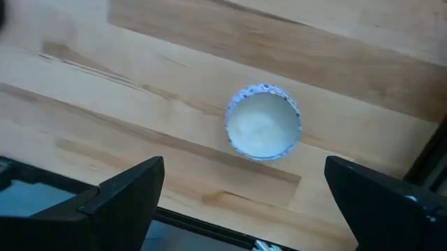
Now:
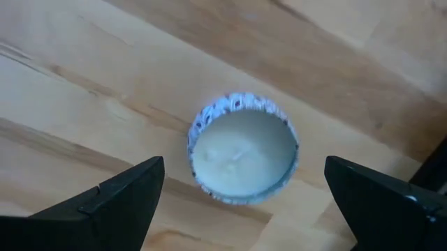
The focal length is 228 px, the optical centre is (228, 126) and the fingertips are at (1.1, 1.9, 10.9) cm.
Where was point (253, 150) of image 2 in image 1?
[268, 122]
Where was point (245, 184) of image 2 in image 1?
[267, 148]
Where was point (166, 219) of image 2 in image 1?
[219, 182]
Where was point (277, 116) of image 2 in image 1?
[279, 95]
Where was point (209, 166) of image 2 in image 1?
[241, 136]
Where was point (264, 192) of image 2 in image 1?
[281, 153]
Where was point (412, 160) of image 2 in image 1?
[426, 121]
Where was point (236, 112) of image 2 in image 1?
[251, 96]
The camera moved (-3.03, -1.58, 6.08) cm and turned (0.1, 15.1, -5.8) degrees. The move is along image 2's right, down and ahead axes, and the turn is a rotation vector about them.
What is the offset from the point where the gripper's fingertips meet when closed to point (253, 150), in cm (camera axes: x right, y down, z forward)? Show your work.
Same point in image 1: (268, 122)
Lens distortion: small
Corrected for the turn = (268, 122) rotated by (-0.1, -15.1, 5.8) degrees = (208, 123)
Disparity in x = 208 - 253 = -45 px
Pixels from centre = 208 - 228 = -20 px
Depth = (focal length × move right - pixels from centre × move ahead) / disparity = (228 × (-3.03) - (-20) × 6.08) / (-45) = (-690.84 - (-121.6)) / (-45) = -569.24 / (-45) = 12.6 cm
Right of the camera = (x - centre x) × depth / focal length = (253 - 228) × 12.6 / 228 = 1.4 cm
Down from the camera = (y - centre y) × depth / focal length = (150 - 126) × 12.6 / 228 = 1.3 cm
Offset = (right, down, depth) - fingertips = (1.4, 1.3, 12.6) - (1.1, 1.9, 10.9) = (0.3, -0.6, 1.7) cm
Between the fingers? no
